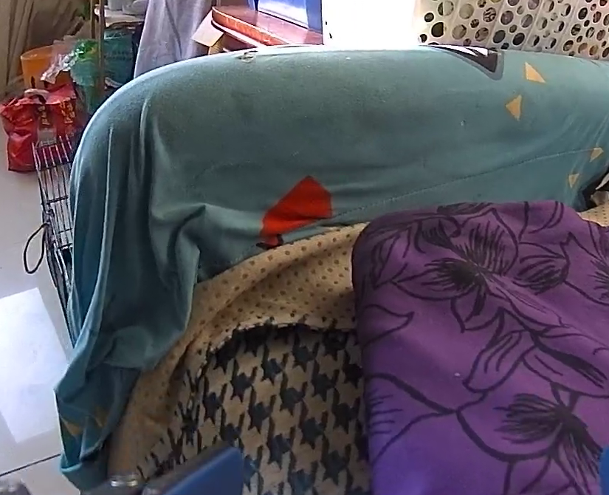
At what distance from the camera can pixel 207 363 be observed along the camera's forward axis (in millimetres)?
338

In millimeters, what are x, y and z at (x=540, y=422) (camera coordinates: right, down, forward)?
(109, 82, 232)

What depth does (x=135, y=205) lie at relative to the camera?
0.300m

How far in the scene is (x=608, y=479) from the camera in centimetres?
11.4

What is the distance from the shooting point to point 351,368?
335mm

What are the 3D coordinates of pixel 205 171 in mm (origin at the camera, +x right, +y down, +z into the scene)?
(-58, -44, 316)

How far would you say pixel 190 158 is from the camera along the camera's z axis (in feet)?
1.003

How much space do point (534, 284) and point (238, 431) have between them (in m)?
0.199

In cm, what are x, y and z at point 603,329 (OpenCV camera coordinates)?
(17.5, 4.6, 28.7)

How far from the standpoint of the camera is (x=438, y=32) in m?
0.465

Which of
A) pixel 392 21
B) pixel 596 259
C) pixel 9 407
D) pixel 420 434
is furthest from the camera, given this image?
pixel 9 407

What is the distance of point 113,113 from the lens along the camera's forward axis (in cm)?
29.6

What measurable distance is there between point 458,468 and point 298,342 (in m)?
0.151

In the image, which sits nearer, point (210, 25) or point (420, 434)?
point (420, 434)

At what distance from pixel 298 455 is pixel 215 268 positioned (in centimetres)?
12.7

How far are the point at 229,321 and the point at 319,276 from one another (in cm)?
7.4

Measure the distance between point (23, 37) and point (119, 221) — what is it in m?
1.985

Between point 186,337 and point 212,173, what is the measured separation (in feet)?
0.327

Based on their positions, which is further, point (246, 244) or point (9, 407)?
point (9, 407)

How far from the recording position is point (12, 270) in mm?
1041

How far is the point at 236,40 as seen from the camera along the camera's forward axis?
752mm

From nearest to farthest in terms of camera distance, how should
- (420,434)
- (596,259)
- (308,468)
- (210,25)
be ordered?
(420,434)
(308,468)
(596,259)
(210,25)

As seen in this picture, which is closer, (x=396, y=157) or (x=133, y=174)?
(x=133, y=174)
